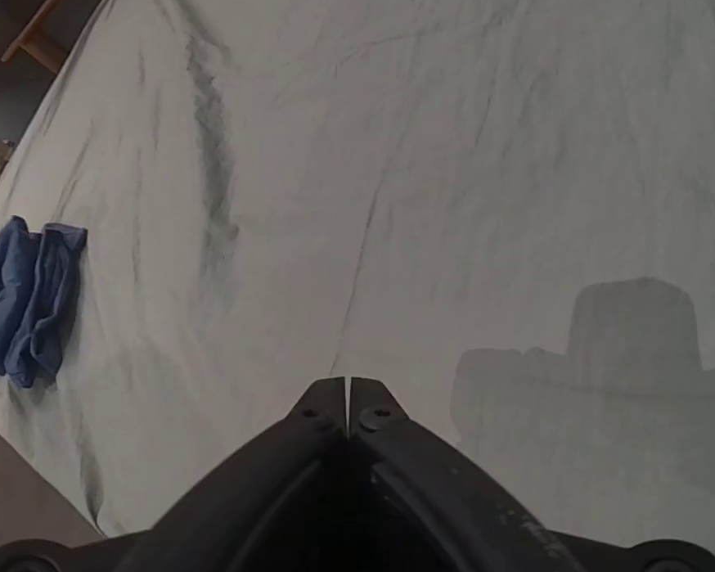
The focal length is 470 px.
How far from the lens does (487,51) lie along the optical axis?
25.4cm

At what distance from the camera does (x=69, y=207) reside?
497 mm

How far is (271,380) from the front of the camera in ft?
0.86

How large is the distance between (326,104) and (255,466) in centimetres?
28.8

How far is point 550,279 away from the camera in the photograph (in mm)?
200

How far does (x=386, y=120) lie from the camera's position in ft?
0.92

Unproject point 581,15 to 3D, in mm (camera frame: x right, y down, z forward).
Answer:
(138, -156, 226)

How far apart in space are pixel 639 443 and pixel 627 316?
54 millimetres

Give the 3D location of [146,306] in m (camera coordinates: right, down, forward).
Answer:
(-0.164, 0.021, 0.343)

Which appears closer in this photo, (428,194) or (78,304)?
(428,194)

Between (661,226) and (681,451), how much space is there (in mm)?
97

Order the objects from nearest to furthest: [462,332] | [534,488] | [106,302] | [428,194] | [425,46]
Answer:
[534,488], [462,332], [428,194], [425,46], [106,302]

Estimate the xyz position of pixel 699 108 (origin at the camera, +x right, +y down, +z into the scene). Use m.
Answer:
(0.171, -0.078, 0.177)

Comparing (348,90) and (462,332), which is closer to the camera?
(462,332)

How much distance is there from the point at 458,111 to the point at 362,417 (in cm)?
21.4

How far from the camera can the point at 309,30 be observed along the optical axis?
1.174 ft

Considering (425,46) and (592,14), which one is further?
(425,46)

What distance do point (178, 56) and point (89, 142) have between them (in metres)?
0.18

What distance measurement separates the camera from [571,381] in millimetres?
183

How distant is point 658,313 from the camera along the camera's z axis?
17.0 cm

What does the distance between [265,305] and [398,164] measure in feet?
0.38

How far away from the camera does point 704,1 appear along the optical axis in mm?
183

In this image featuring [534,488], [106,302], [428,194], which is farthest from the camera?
[106,302]
